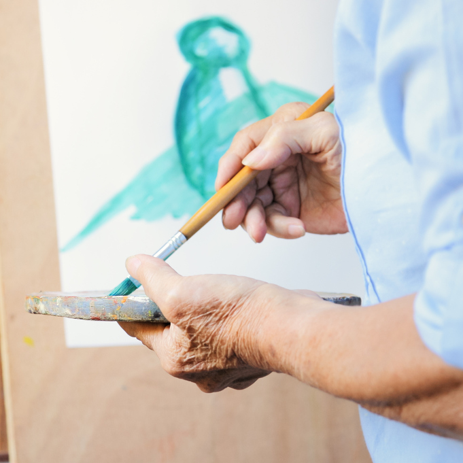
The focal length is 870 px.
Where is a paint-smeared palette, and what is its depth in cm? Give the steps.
Location: (121, 304)
Opposite edges: (26, 304), (359, 302)
Apparent size = sqrt((359 - 26)^2 + (304 - 302)^2) = 333 px
Physical size ≈ 22.2 cm
Depth = focal length * physical size / apparent size = 870 * 22.2 / 333 = 58.0 cm
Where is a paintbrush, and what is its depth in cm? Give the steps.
Location: (215, 204)
Opposite edges: (112, 296), (333, 90)
Apparent size = sqrt((333 - 112)^2 + (296 - 90)^2) = 302 px
Physical size ≈ 25.6 cm
Depth = focal length * physical size / apparent size = 870 * 25.6 / 302 = 73.7 cm
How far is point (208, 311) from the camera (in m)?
0.549
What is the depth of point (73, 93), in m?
0.933
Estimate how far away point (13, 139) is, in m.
0.906
